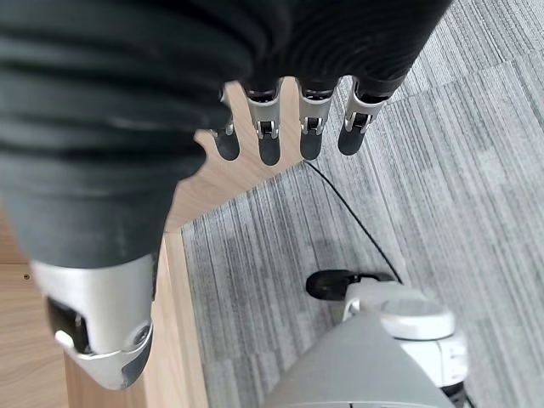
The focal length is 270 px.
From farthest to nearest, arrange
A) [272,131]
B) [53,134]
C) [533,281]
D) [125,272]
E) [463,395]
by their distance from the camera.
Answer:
[533,281] → [463,395] → [272,131] → [125,272] → [53,134]

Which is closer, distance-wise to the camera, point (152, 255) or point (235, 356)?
point (152, 255)

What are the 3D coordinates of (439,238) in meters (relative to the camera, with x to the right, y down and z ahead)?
(0.363, 0.042, 0.538)

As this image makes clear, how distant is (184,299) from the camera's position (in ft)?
2.105

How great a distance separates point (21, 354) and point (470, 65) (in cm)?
116.5

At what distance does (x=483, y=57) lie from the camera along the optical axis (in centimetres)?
56.9

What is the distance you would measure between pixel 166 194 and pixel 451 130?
681 millimetres

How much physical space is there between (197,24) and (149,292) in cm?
7.1

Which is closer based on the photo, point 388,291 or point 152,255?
point 152,255

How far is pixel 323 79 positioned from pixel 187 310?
640mm

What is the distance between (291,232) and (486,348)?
1.388ft

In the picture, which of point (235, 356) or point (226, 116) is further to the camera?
point (235, 356)

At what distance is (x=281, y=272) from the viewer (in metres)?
0.618

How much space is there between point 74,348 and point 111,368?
0.061ft

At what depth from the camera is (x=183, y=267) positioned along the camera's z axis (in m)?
0.668

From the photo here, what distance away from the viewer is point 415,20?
6.2 cm

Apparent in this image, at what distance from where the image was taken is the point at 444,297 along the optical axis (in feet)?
1.704

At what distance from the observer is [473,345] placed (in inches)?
19.48

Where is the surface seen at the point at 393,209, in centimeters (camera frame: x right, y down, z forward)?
(28.7, -1.7, 57.1)

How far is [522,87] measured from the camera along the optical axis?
0.538 m

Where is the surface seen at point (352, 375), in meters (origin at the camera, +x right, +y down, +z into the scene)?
(0.045, 0.076, 0.130)

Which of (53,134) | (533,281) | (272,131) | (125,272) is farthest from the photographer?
(533,281)

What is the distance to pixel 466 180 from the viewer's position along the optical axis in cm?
54.0
